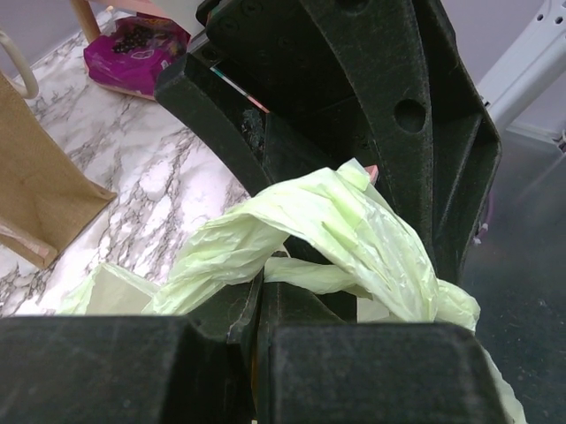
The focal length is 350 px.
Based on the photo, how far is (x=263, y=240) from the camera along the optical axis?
8.9 cm

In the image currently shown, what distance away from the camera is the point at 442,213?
115 millimetres

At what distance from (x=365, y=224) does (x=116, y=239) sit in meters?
0.49

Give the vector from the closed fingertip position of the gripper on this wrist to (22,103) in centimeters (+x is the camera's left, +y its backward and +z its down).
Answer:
(26.9, -20.9, -13.7)

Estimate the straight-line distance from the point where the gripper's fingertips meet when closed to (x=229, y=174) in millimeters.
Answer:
442

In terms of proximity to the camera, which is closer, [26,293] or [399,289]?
[399,289]

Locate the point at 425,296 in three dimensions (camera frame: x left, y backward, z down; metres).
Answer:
(-0.036, -0.088, 0.020)

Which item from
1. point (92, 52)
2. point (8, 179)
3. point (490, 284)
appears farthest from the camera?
point (92, 52)

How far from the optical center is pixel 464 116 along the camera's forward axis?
11.7 centimetres

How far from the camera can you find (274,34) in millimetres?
105

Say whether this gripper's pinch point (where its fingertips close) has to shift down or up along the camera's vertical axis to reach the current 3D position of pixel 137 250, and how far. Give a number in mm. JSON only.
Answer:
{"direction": "down", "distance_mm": 30}

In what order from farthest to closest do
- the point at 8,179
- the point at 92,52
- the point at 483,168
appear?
the point at 92,52, the point at 8,179, the point at 483,168

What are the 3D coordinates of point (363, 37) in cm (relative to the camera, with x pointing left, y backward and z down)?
(-1.8, -8.0, -4.2)

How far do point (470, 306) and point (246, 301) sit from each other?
7.1cm

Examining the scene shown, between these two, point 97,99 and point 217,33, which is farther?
point 97,99

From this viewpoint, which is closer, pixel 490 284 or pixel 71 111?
pixel 490 284

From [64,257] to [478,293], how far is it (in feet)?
1.92

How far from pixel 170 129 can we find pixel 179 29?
0.18m

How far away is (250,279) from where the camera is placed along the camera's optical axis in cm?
10.4

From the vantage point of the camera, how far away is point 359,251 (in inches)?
3.17

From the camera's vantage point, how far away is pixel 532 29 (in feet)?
1.12

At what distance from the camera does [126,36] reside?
610 mm

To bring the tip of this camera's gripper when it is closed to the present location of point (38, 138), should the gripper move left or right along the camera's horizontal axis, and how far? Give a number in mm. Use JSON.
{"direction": "left", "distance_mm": 280}

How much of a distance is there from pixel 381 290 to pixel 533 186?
2.200ft

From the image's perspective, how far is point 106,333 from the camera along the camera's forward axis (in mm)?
33

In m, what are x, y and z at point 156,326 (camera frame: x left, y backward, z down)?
(0.013, -0.034, 0.011)

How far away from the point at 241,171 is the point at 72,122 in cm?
62.2
